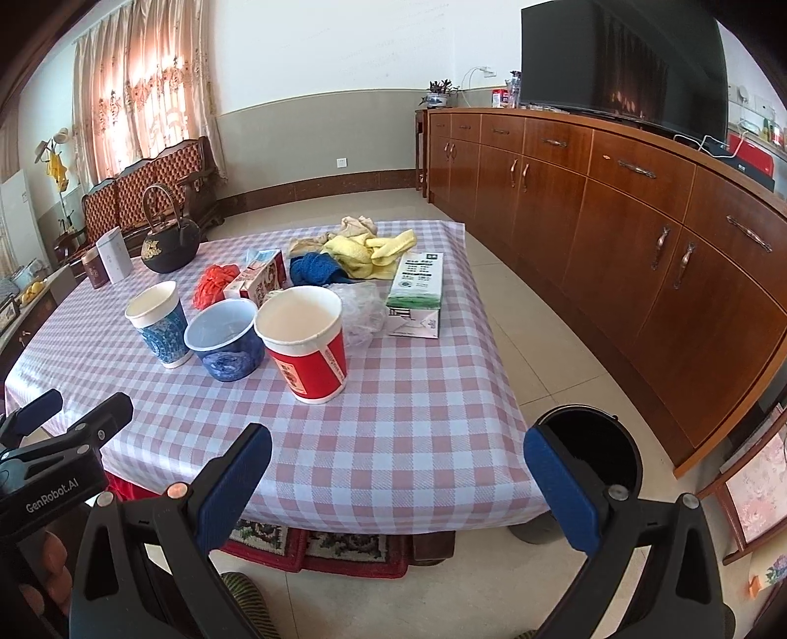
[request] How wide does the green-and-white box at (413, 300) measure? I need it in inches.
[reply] Just about 2.1 inches.
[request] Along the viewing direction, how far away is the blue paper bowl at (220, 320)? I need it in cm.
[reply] 29.6 centimeters.
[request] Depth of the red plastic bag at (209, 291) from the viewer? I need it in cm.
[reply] The camera is 33.8 centimeters from the red plastic bag at (209, 291).
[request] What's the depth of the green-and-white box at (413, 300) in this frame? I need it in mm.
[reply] The green-and-white box at (413, 300) sits about 289 millimeters away.
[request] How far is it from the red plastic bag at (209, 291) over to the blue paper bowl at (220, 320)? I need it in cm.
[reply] Around 7.6 centimeters.
